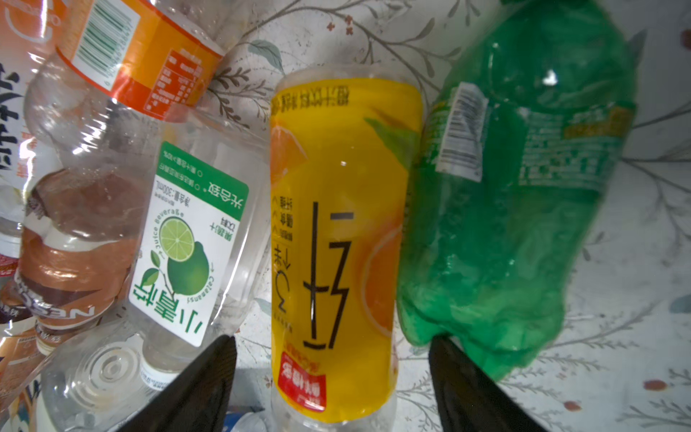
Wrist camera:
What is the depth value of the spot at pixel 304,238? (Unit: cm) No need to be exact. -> 9cm.
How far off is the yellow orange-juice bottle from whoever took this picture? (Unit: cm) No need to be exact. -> 8cm.
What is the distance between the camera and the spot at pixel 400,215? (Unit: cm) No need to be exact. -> 9cm.
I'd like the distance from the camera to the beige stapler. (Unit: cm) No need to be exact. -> Not in the image.
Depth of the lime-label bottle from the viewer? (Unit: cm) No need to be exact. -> 13cm.
